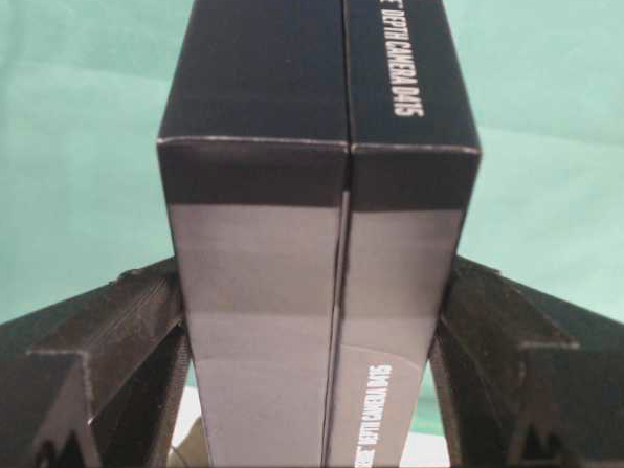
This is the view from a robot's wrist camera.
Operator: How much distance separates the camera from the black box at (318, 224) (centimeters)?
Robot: 11 cm.
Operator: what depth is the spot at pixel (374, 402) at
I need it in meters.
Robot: 0.15 m.
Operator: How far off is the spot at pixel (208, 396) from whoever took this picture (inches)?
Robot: 6 in.
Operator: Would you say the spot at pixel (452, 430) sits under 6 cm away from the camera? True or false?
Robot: False.
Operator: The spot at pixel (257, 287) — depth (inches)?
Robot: 5 in.
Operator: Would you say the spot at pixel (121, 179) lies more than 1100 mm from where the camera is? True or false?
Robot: False.
